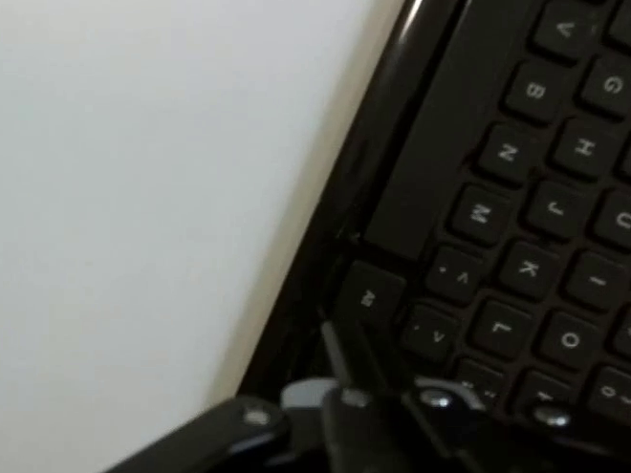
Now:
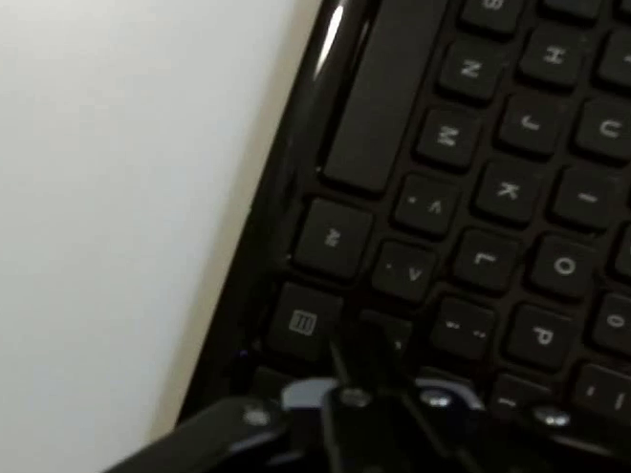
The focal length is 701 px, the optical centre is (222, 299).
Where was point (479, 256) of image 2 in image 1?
[524, 268]
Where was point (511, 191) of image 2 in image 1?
[560, 211]
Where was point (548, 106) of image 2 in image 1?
[602, 134]
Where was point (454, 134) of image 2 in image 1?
[514, 153]
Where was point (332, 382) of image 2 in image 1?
on the gripper
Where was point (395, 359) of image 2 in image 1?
on the gripper
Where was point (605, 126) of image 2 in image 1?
out of view
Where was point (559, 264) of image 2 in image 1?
[593, 279]
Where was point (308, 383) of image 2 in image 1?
on the gripper
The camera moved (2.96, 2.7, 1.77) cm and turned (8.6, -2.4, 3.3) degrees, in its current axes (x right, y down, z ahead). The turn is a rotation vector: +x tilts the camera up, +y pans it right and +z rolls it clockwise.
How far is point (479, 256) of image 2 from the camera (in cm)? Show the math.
Same point in image 1: (524, 268)
Lens distortion: small
With the camera's turn undone = (524, 268) rotated by (-8.6, 2.4, -3.3) degrees = (561, 355)
Parallax in y = 355 - 256 = 99 px
Pixels from centre = 355 - 299 = 56 px
Depth = (focal length · move down - pixels from centre · move ahead) / parallax = (701 · 2.7 - 56 · 1.77) / 99 = (1892.7 - 99.12) / 99 = 1793.58 / 99 = 18.1 cm
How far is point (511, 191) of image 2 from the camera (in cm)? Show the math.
Same point in image 1: (560, 211)
Lens distortion: small
With the camera's turn undone = (560, 211) rotated by (-8.6, 2.4, -3.3) degrees = (591, 296)
Parallax in y = 296 - 191 = 105 px
Pixels from centre = 296 - 299 = -3 px
Depth = (focal length · move down - pixels from centre · move ahead) / parallax = (701 · 2.7 - (-3) · 1.77) / 105 = (1892.7 - (-5.31)) / 105 = 1898.01 / 105 = 18.1 cm
